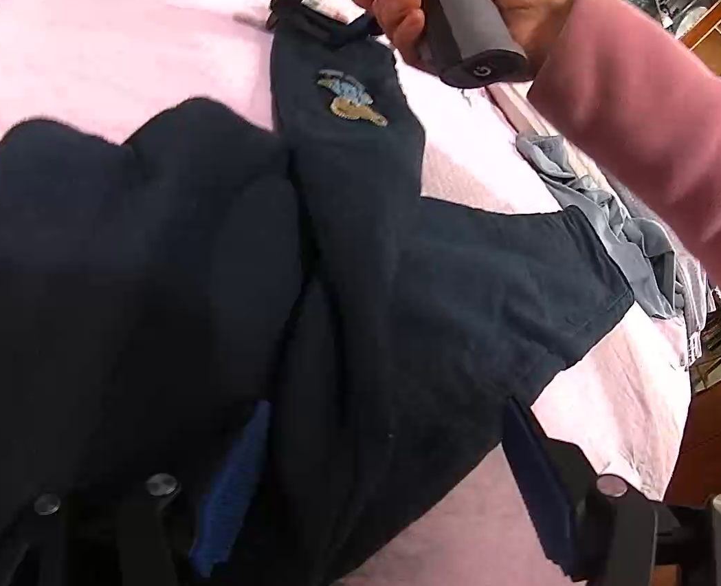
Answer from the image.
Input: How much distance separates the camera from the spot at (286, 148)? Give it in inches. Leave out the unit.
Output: 7.5
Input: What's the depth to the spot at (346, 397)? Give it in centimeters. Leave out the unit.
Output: 13.5
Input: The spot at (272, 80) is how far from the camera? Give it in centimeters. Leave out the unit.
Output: 24.2
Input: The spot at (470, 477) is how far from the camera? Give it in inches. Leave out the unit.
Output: 6.2
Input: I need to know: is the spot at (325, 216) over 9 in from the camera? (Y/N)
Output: N.
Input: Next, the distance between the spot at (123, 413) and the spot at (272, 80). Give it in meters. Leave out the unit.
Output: 0.218
